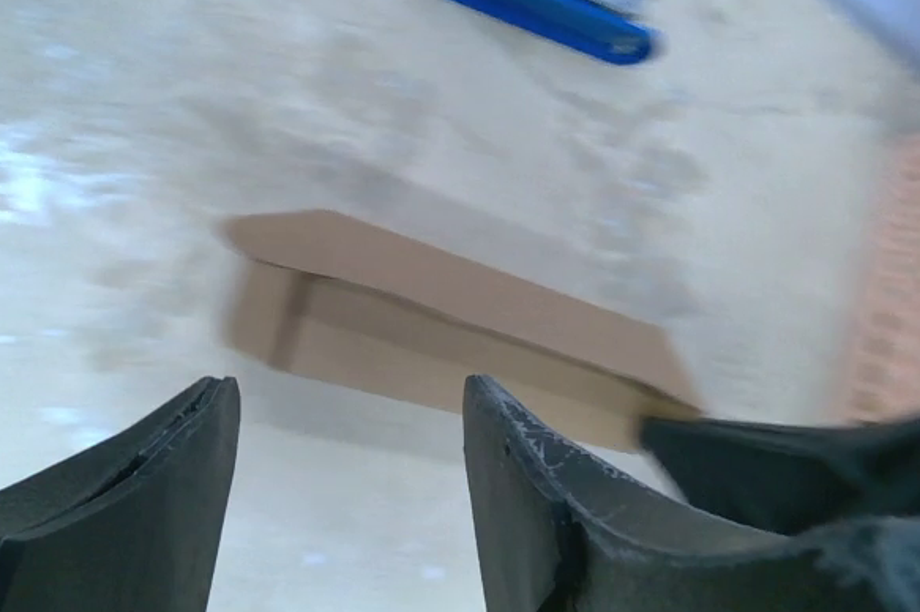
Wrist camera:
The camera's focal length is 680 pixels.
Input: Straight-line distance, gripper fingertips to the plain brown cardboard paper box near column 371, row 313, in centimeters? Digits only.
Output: 9.6
